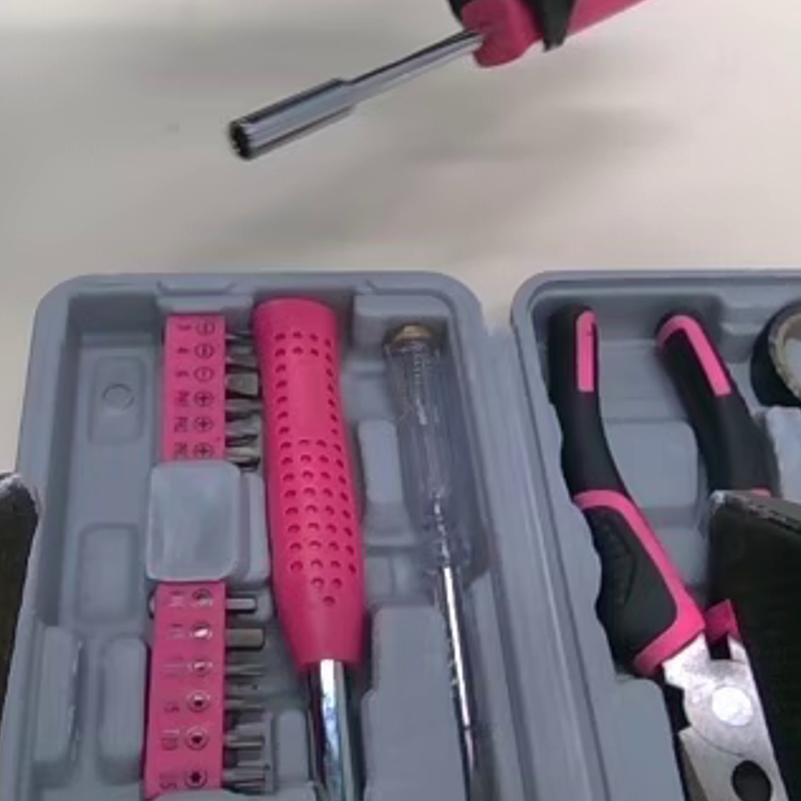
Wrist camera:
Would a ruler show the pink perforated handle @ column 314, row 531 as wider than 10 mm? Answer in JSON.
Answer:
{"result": true}
